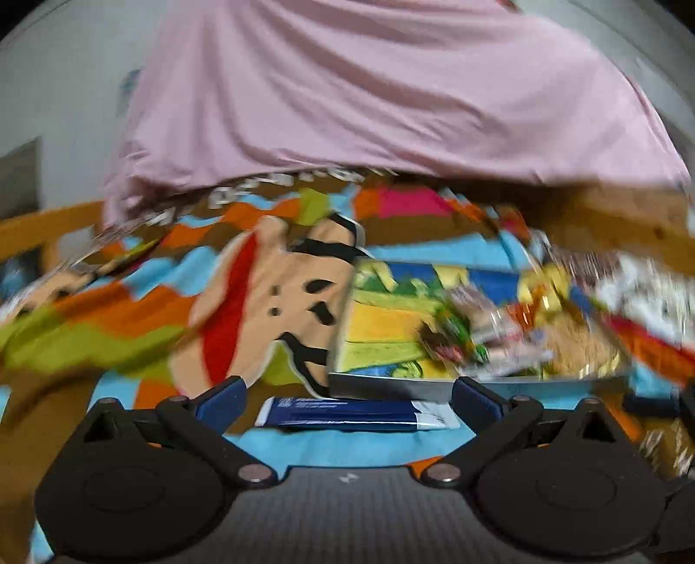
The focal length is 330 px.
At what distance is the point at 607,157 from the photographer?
523mm

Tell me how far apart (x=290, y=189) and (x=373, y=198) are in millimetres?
160

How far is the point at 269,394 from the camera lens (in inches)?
11.61

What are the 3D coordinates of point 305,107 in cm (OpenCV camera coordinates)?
(-10.6, -45.8, 65.7)

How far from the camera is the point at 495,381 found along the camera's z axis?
0.28 m

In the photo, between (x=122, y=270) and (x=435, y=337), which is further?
(x=122, y=270)

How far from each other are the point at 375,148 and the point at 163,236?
46.4 centimetres

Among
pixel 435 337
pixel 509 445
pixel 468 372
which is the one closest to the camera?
pixel 509 445

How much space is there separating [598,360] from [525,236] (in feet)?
1.24

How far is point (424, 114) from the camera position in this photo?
23.88 inches

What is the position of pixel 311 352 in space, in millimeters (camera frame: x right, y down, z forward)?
(-44, 59, 364)

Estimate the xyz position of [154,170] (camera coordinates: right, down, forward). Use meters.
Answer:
(-0.461, -0.309, 0.612)

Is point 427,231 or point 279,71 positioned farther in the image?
point 279,71

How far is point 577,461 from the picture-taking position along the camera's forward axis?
5.1 cm

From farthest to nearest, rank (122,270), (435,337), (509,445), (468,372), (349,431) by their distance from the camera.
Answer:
(122,270), (435,337), (468,372), (349,431), (509,445)

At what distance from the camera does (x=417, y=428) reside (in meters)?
0.26

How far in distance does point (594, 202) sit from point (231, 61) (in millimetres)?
994

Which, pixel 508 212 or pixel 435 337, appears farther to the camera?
pixel 508 212

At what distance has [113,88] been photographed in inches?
28.86

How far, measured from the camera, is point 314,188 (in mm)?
587

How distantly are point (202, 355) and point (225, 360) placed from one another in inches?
1.08

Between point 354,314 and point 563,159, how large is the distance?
0.61m

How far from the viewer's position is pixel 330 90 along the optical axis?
645mm
